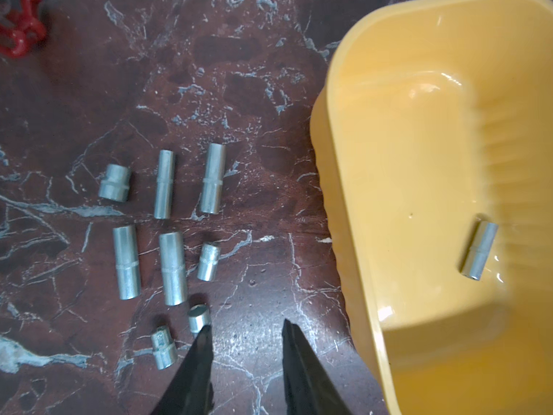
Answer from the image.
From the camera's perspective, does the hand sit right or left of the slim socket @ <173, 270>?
right

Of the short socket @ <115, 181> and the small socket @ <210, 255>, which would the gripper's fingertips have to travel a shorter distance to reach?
the small socket

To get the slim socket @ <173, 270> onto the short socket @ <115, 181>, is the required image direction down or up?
up

